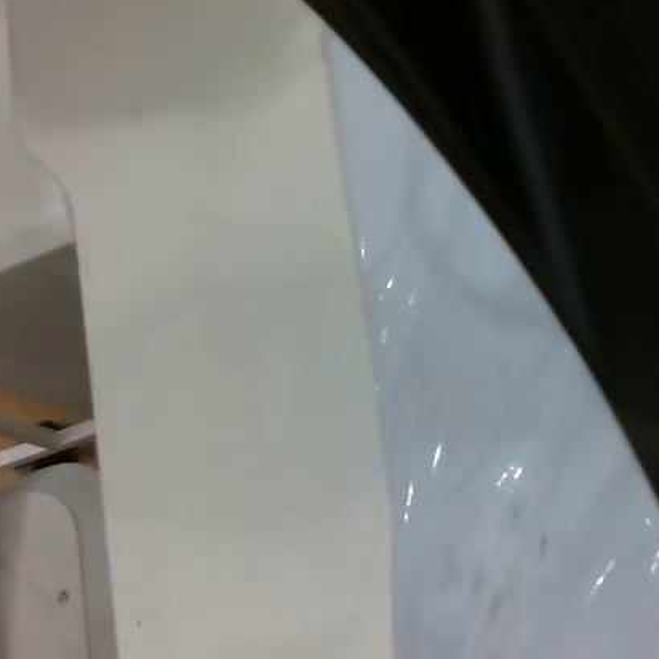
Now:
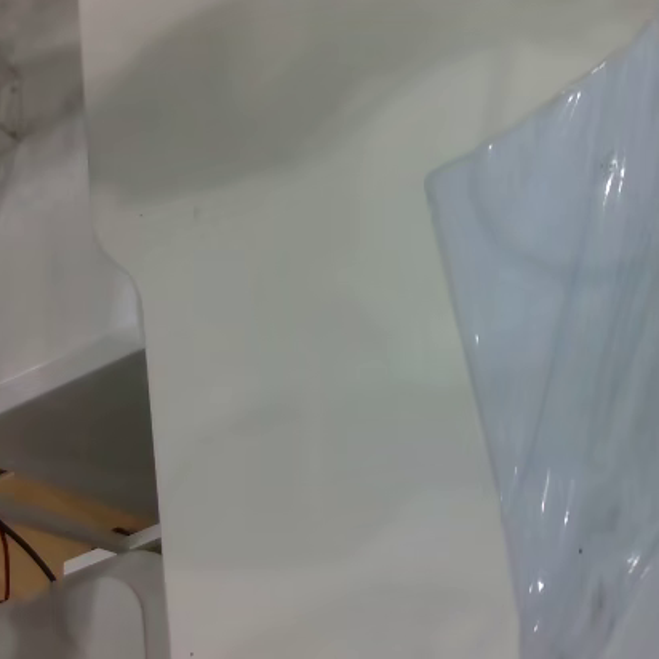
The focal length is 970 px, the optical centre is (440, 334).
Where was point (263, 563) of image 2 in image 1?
[217, 530]
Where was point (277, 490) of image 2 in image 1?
[233, 449]
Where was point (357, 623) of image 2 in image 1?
[324, 602]
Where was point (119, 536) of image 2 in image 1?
[49, 431]
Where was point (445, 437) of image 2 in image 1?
[426, 400]
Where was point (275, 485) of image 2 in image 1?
[231, 443]
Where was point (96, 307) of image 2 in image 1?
[20, 197]
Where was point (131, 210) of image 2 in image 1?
[60, 112]
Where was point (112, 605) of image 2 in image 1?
[44, 522]
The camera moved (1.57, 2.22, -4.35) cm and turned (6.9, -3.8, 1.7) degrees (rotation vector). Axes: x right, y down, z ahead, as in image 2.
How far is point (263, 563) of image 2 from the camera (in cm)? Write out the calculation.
Same point in image 1: (217, 530)
Lens distortion: small
Corrected for the turn = (217, 530) rotated by (-6.9, 3.8, -1.7) degrees = (286, 658)
Shift in y = 658 − 563 = 95 px
Pixels from centre = 658 − 334 = 324 px
Depth = (focal length × move down − pixels from centre × move ahead) ÷ shift = (970 × 2.22 − 324 × (-4.35)) ÷ 95 = (2153.4 − (-1409.4)) ÷ 95 = 3562.8 ÷ 95 = 37.5 cm
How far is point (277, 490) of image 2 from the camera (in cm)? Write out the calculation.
Same point in image 1: (233, 449)
Lens distortion: small
Corrected for the turn = (233, 449) rotated by (-6.9, 3.8, -1.7) degrees = (301, 573)
Shift in y = 573 − 490 = 83 px
Pixels from centre = 573 − 334 = 239 px
Depth = (focal length × move down − pixels from centre × move ahead) ÷ shift = (970 × 2.22 − 239 × (-4.35)) ÷ 83 = (2153.4 − (-1039.65)) ÷ 83 = 3193.05 ÷ 83 = 38.5 cm
